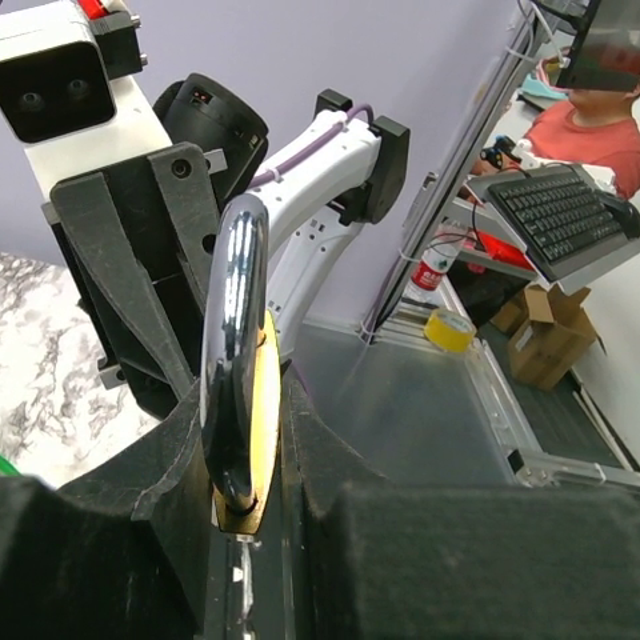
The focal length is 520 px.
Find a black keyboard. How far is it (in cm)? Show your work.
Pixel: (564, 223)
Opposite edges: (528, 173), (589, 262)
Apparent size = sqrt((589 - 528)**2 + (262 - 173)**2) = 108 px
Physical size ~ 15.6 cm
Distance = focal length * physical size / apparent size = 520 * 15.6 / 108 = 75.1 cm
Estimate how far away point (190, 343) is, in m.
0.211
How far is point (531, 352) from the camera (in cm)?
248.3
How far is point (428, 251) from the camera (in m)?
1.096
